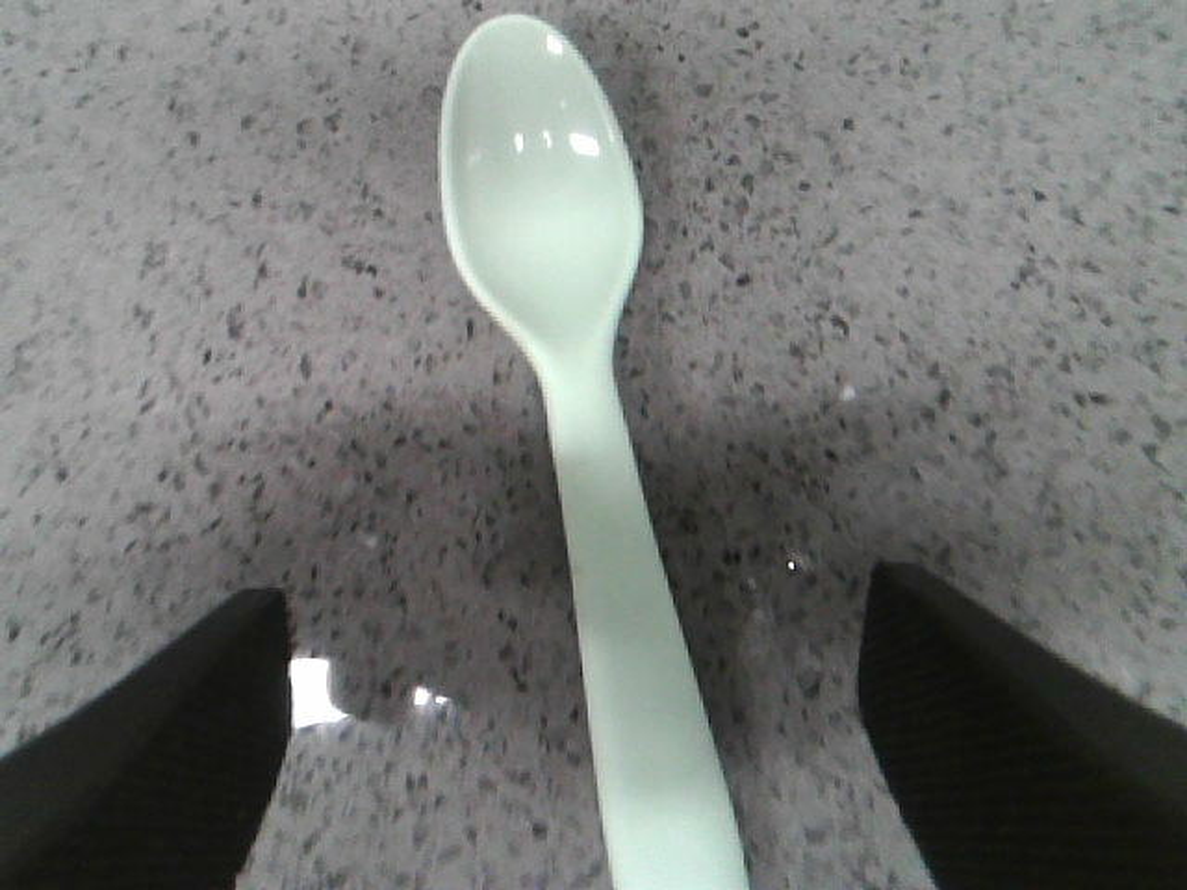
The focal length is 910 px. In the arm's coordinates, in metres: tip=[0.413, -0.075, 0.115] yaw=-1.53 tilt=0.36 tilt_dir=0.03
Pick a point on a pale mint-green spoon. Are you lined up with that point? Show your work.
Pale mint-green spoon: at (559, 279)
Going straight down, the gripper lands at: (570, 582)
Offset right in the picture ≈ -0.003 m
Offset up in the picture ≈ 0.050 m
Picture right, in the arm's axes = (cos(yaw), sin(yaw)) = (cos(-1.53), sin(-1.53)) = (0.041, -0.999)
Picture up, in the arm's axes = (-sin(yaw), cos(yaw)) = (0.999, 0.041)
Move = offset right × picture right + offset up × picture up = -0.003 × (0.041, -0.999) + 0.050 × (0.999, 0.041) = (0.050, 0.005) m
Target = tip + move = (0.413, -0.075) + (0.050, 0.005) = (0.463, -0.070) m
Distance to move = √(0.050² + 0.005²) = 0.050 m
Lined up (within 0.02 m)? 0.050 ≥ 0.02, so no
